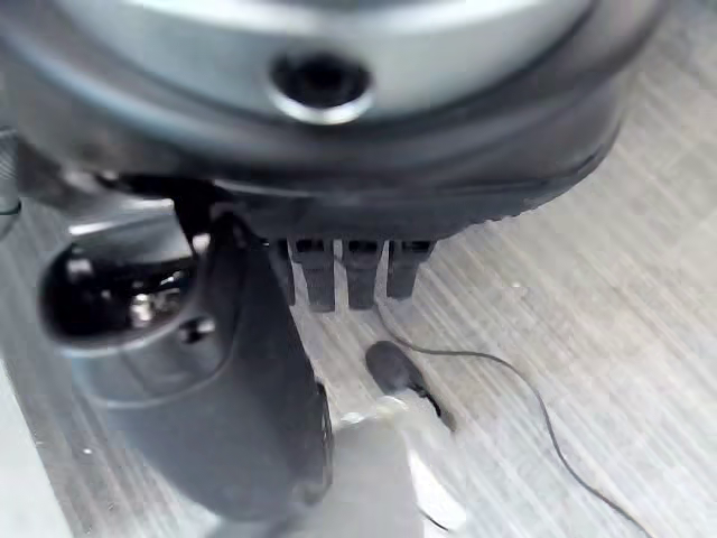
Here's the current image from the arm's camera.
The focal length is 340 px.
* **real distance the spot at [551, 26] to the spot at [54, 494] (cm):** 83.7
* **the spot at [416, 219] depth estimate (cm):** 7.4
* **distant one of the spot at [292, 203], the spot at [54, 494]:** spot at [54, 494]
